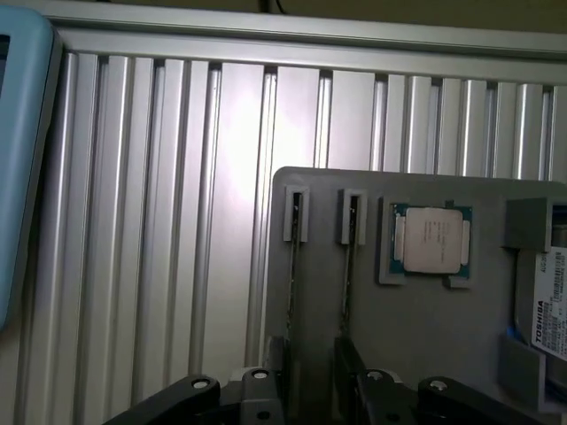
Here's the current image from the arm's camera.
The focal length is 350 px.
What distance separates the surface at (316, 394) from the camera?
Close to 23.6 cm.
The surface at (272, 245) is how far from the camera?
That's 23.9 cm.
what depth is the surface at (119, 189) at
Somewhere near 24.7 cm.
How far into the scene is the surface at (55, 373), counting from the camera?
24.4 cm or so.
